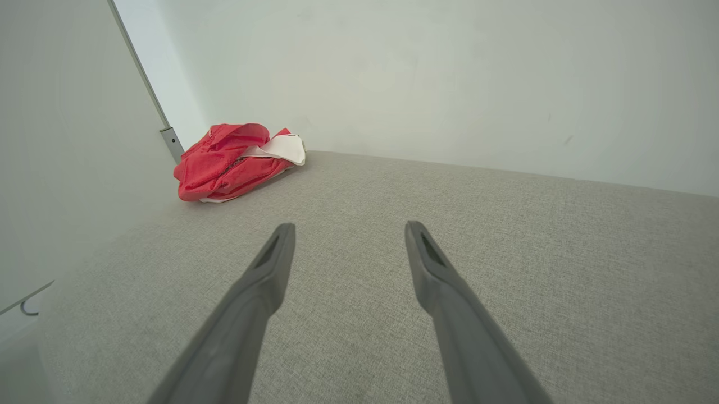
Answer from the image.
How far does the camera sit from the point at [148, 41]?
87.3 cm

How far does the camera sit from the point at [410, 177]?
36.9 cm

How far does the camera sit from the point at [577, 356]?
14.8 cm

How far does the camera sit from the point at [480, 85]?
47.4 cm

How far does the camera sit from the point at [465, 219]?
26.5 cm

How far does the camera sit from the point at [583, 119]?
41.5 cm

